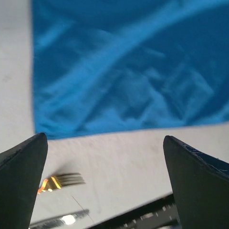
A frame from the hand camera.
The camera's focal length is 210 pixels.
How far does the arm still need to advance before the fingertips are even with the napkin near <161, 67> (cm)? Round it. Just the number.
16
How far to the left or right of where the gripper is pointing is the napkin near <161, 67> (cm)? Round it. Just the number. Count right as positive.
8
